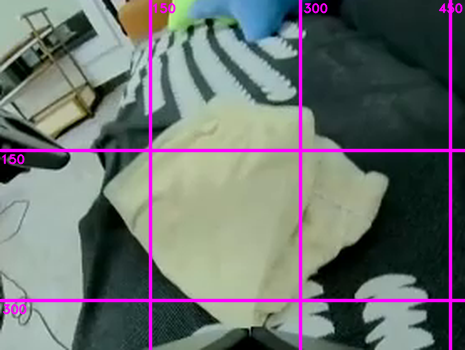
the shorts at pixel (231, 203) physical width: 18.6 cm
